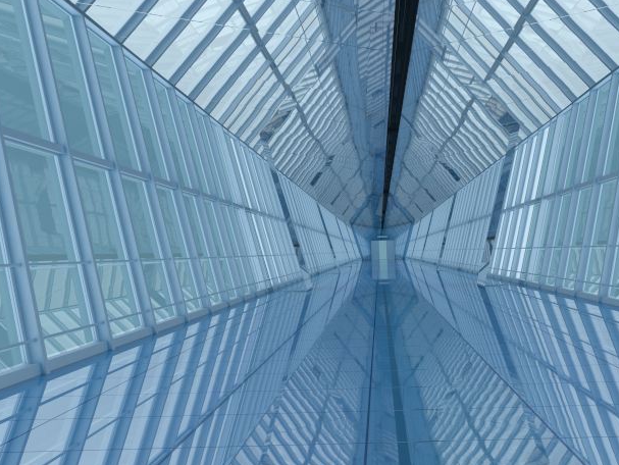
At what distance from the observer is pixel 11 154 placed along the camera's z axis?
3067 cm

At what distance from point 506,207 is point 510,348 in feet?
51.6

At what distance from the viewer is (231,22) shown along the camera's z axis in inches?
456

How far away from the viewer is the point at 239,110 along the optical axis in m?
20.8

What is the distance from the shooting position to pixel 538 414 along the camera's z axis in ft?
18.6

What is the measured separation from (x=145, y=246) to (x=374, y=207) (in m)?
32.3

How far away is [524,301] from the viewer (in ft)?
55.5

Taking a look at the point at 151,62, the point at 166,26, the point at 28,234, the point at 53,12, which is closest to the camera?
the point at 166,26

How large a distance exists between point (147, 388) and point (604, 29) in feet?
29.8

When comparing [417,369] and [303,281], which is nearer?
[417,369]

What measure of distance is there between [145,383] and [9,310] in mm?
22824

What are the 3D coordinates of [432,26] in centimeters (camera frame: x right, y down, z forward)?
(152, -247, 1042)

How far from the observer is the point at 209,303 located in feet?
54.1

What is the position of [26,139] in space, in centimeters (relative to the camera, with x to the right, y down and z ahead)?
(-301, -99, 944)

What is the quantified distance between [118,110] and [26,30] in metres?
6.83

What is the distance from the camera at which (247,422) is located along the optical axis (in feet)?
19.0

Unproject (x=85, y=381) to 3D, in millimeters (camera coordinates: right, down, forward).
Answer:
(-1843, 1156, 7917)

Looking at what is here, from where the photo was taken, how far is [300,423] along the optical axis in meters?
5.68

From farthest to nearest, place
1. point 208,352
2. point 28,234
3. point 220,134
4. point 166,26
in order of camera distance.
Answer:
point 28,234 → point 220,134 → point 166,26 → point 208,352

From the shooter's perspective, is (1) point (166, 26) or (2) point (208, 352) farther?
(1) point (166, 26)

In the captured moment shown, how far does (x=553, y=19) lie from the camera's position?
11563 mm

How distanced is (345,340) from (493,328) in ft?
6.65

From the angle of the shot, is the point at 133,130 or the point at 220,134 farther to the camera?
the point at 220,134
